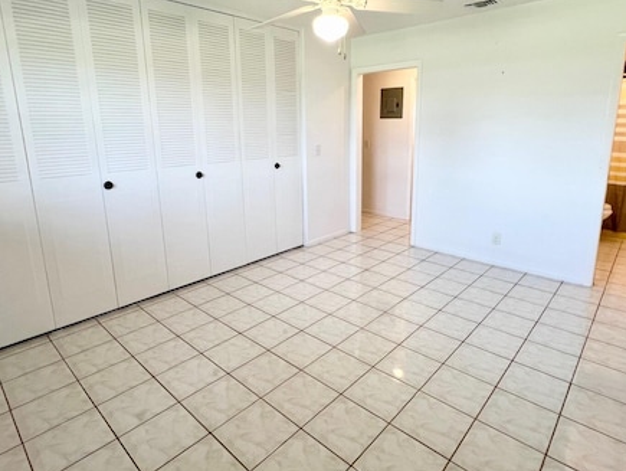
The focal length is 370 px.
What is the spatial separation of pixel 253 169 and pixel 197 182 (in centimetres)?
58

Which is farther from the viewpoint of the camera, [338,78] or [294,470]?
[338,78]

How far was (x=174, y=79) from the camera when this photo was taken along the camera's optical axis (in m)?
2.76

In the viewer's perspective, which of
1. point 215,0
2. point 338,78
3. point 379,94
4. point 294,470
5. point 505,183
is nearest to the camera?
point 294,470

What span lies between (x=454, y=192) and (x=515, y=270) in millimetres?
921

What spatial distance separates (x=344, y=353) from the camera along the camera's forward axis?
2313mm

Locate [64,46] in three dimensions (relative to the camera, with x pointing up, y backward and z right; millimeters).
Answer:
(1193, -2243, -1558)

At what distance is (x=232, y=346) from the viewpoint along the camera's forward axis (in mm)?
2421

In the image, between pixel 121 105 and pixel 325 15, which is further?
pixel 121 105

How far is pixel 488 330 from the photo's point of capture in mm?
2517

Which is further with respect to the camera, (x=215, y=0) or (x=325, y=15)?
(x=215, y=0)

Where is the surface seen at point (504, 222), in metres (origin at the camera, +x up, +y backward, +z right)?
(0.14, -3.40, 1.80)

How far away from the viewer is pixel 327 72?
3853mm

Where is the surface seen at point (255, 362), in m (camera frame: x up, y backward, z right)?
(-0.73, -2.26, -0.33)

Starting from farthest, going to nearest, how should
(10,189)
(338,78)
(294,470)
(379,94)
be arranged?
1. (379,94)
2. (338,78)
3. (10,189)
4. (294,470)

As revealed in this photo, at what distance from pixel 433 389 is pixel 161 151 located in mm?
2453

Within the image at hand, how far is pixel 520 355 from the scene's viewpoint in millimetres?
2256

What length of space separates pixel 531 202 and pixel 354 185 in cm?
197

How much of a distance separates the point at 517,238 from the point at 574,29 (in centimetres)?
176

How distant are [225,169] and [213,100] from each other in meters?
0.59

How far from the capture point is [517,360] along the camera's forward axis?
2.21 metres

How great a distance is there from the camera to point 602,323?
2544mm

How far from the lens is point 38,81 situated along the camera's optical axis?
7.21 feet
